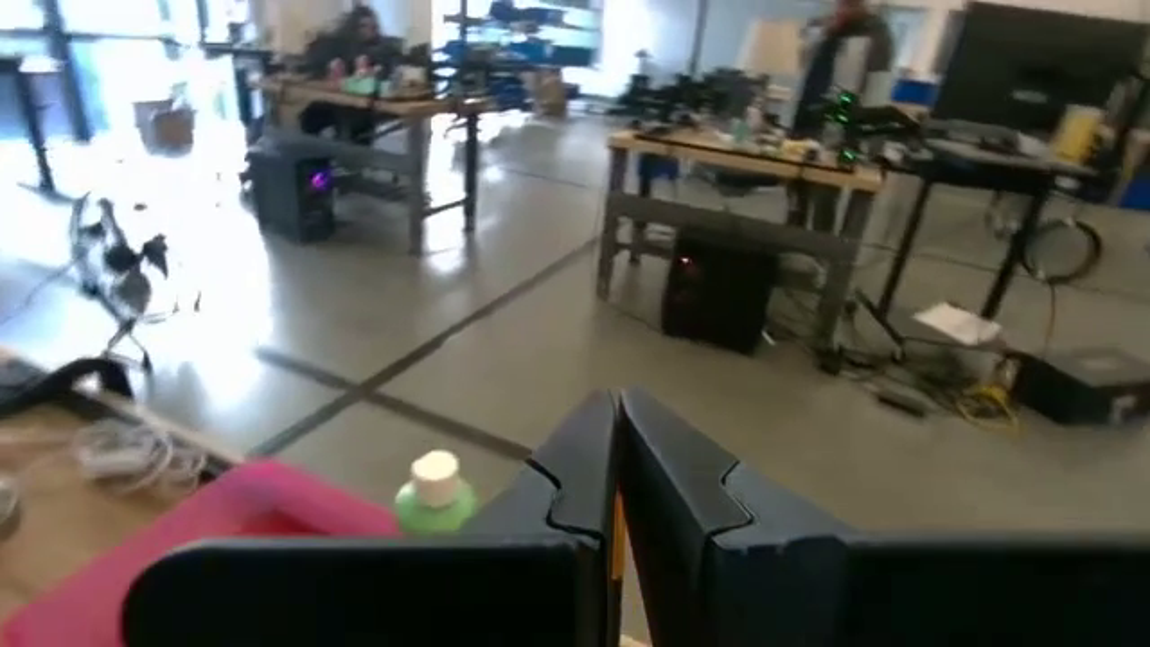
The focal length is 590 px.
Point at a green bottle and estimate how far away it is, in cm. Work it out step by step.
Pixel: (437, 495)
Opposite edges: (396, 514), (463, 481)
Size in pixels = √((463 - 396)² + (514 - 481)²) = 75 px
Physical size ≈ 4.6 cm
Distance from the camera = focal length × physical size / size in pixels = 590 × 4.6 / 75 = 36.2 cm
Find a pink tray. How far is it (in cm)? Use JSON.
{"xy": [265, 502], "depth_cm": 49.4}
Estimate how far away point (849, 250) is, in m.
2.59
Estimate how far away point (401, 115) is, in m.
3.21
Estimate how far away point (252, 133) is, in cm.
363.1
